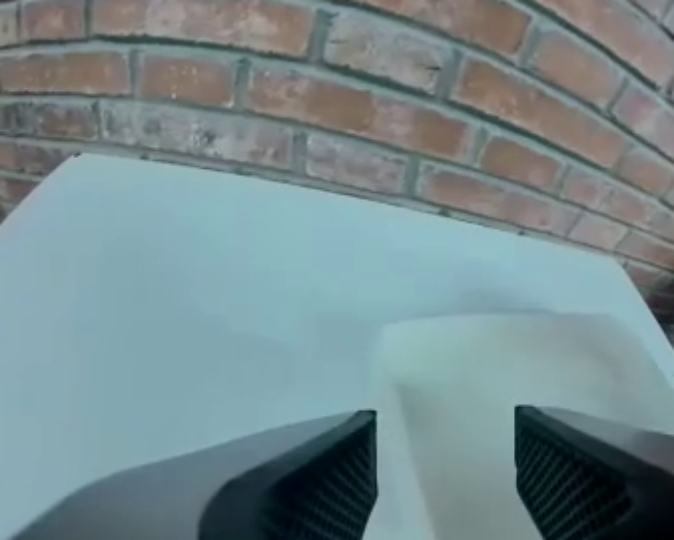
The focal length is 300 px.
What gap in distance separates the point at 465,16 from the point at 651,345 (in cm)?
45.5

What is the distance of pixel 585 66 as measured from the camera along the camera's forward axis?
191 mm

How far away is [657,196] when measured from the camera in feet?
0.858

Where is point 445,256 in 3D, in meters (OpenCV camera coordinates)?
(0.116, -0.016, 0.313)

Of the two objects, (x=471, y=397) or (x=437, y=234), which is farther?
(x=437, y=234)

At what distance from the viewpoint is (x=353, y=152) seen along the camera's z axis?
0.311 meters

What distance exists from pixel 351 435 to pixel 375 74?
0.283 metres

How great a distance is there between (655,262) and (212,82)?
28.48 inches

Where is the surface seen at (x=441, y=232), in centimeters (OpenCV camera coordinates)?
(12.0, -4.6, 33.7)

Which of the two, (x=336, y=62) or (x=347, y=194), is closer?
(x=336, y=62)

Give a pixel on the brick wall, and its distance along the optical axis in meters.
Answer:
(409, 2), 0.201 meters

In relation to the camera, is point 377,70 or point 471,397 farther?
point 377,70

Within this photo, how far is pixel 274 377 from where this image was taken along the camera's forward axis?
0.721ft

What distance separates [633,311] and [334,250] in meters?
0.416

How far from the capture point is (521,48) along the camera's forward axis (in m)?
0.202

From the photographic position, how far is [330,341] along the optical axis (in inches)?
9.48

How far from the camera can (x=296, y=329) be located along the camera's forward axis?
9.62 inches

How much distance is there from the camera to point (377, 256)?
301 millimetres
